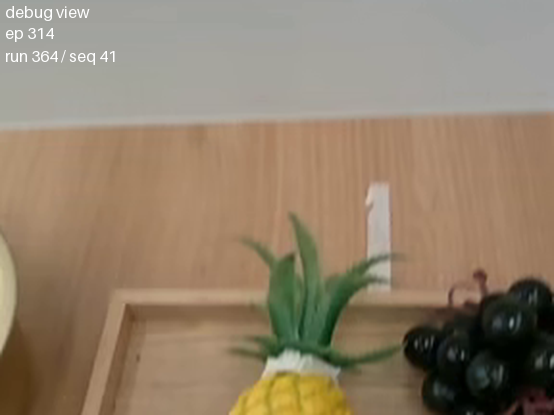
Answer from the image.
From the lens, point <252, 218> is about 42.5 centimeters away.
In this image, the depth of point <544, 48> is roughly 42.2 centimeters.
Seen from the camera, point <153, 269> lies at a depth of 40.9 centimeters.
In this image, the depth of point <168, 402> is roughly 34.2 centimeters.
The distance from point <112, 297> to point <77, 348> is 3.7 centimeters.
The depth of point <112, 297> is 36.9 centimeters.
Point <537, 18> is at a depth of 40.9 centimeters.
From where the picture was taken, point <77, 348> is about 38.0 centimeters away.
